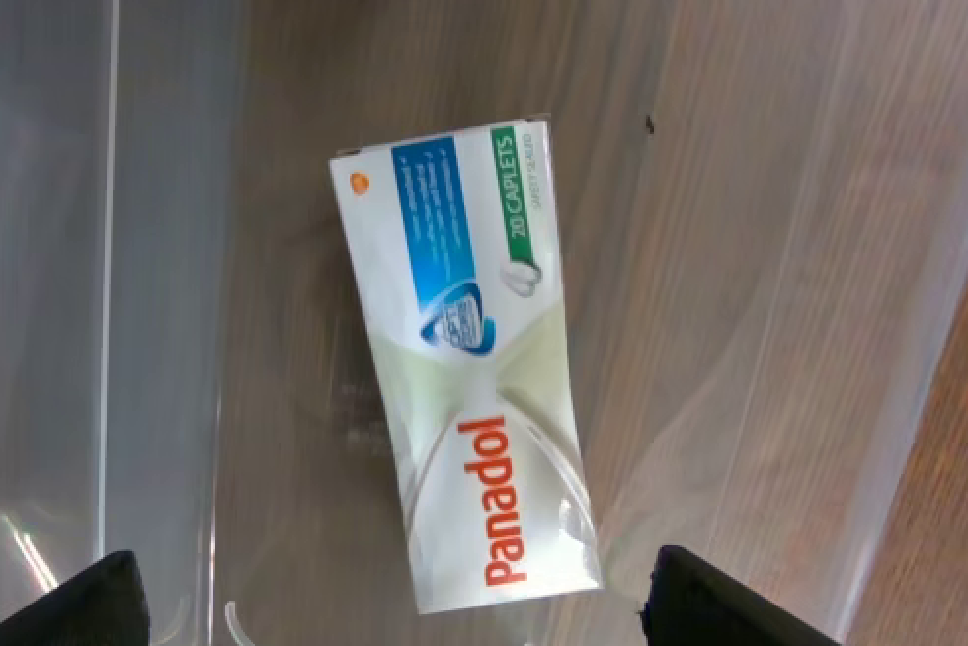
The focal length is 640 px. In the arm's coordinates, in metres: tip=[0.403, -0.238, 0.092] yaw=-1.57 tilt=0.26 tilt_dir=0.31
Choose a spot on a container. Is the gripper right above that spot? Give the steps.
Container: at (781, 131)
Where the gripper would land: (421, 440)
Offset right in the image ≈ 0.094 m
Offset up in the image ≈ 0.078 m
Image right, in the arm's axes = (cos(yaw), sin(yaw)) = (cos(-1.57), sin(-1.57)) = (0.001, -1.000)
Image up, in the arm's axes = (-sin(yaw), cos(yaw)) = (1.000, 0.001)
Move = offset right × image right + offset up × image up = 0.094 × (0.001, -1.000) + 0.078 × (1.000, 0.001) = (0.078, -0.094) m
New position = tip + move = (0.403, -0.238) + (0.078, -0.094) = (0.481, -0.332) m
Length of the move = √(0.078² + (-0.094)²) = 0.122 m
Lined up (within 0.02 m)? 0.122 ≥ 0.02, so no
